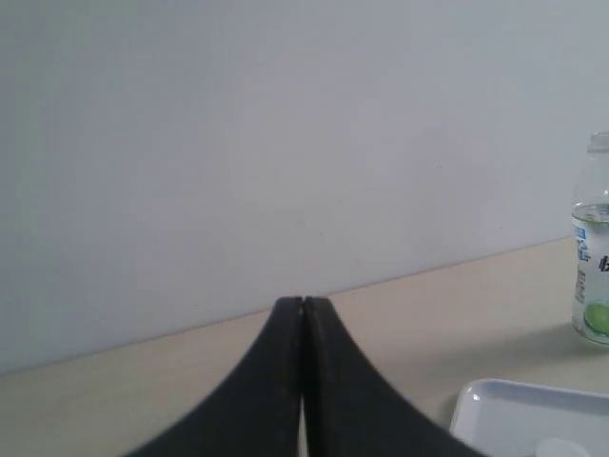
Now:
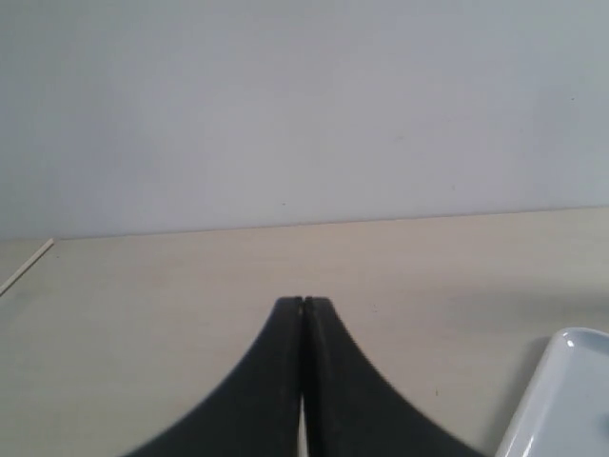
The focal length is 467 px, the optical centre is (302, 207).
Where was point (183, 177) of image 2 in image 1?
[86, 294]
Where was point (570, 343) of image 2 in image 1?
[476, 397]
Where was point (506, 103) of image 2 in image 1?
[387, 179]
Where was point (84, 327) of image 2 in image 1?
out of view
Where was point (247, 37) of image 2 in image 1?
[139, 150]
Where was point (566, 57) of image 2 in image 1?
[428, 135]
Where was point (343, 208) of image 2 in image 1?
[257, 297]
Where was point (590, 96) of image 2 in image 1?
[455, 165]
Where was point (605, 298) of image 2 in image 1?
[502, 345]
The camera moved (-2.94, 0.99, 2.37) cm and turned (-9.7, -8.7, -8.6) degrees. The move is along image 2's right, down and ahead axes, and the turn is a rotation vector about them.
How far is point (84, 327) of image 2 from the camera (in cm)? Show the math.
Match in image 1: out of view, so can't triangulate
Depth ~ 49.9 cm
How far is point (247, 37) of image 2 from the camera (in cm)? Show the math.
Match in image 1: (139, 150)
Lens distortion: small
With the camera's turn undone = (139, 150) rotated by (9.7, 8.7, 8.6) degrees = (226, 52)
Shift in x = 226 - 247 = -21 px
Pixels from centre = 226 - 302 = -76 px
Depth = (focal length * move right - pixels from centre * move ahead) / shift = (467 * (-2.94) - (-76) * 2.37) / (-21) = (-1372.98 - (-180.12)) / (-21) = -1192.86 / (-21) = 56.8 cm
